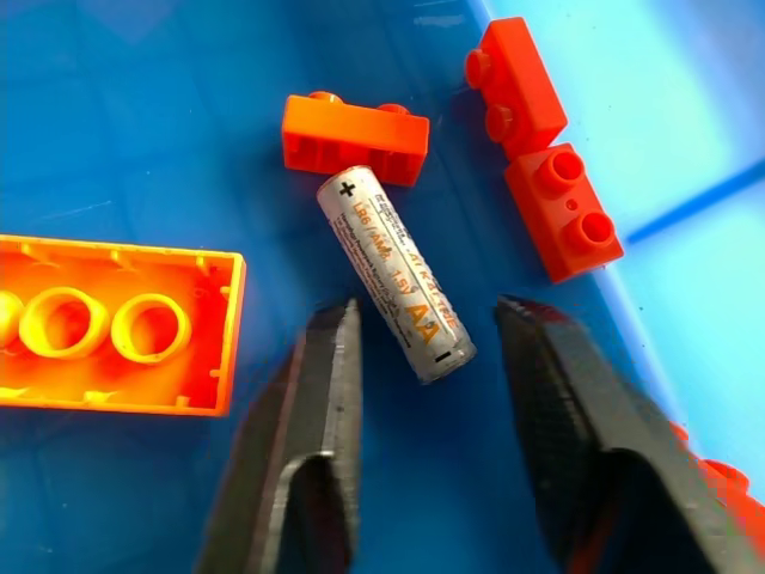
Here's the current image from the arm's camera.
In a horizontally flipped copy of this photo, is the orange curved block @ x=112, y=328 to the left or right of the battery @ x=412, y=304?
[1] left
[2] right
2
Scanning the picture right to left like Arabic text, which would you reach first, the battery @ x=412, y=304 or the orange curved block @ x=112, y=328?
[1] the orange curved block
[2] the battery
2
